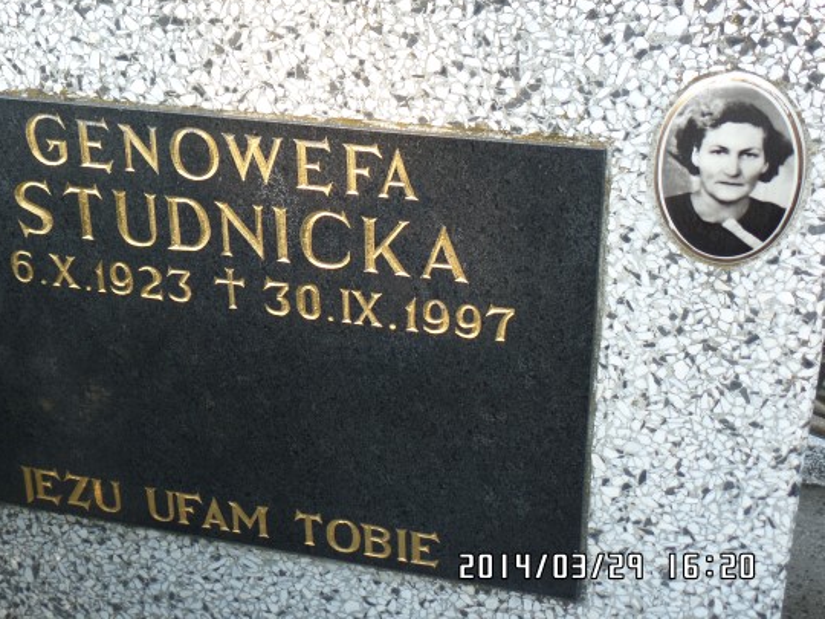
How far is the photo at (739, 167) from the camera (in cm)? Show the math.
Opposite edges: (730, 71), (730, 261)
Actual size ~ 12.7 cm
Apparent size = 261 - 71 = 190 px
Focal length ~ 1470 px
Distance = focal length * actual size / apparent size = 1470 * 12.7 / 190 = 98.3 cm
